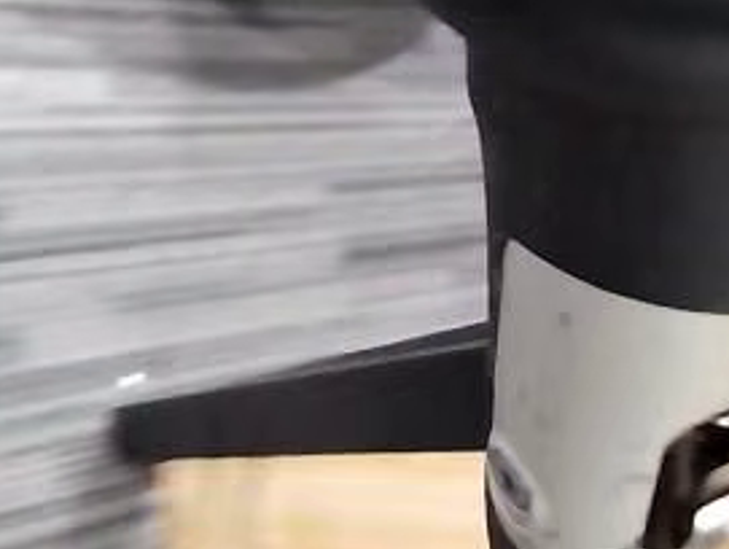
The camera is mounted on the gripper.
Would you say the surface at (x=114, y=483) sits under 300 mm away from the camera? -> No
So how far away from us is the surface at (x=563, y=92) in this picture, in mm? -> 69 mm, roughly.
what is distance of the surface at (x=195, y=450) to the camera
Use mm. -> It's 552 mm away.
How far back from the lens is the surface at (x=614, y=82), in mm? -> About 65 mm.
